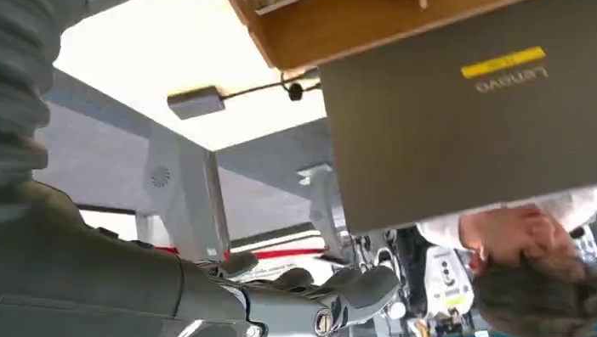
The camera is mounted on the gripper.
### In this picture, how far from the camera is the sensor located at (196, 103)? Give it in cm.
51.7

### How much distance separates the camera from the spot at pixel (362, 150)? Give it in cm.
36.9

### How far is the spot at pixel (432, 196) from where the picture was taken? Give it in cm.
32.3

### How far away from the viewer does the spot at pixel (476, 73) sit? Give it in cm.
37.4

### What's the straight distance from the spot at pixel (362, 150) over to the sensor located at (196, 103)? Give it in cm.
26.4

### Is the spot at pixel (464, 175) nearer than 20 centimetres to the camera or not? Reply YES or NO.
NO

